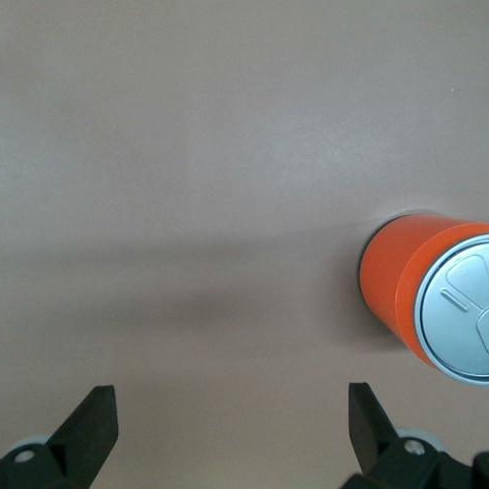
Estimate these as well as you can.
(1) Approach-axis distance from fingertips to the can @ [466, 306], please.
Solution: About 24.4 centimetres.
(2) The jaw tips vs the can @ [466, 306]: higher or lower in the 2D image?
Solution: Lower.
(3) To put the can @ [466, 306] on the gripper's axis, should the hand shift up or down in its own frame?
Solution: Down.
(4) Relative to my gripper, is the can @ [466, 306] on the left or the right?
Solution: Right.
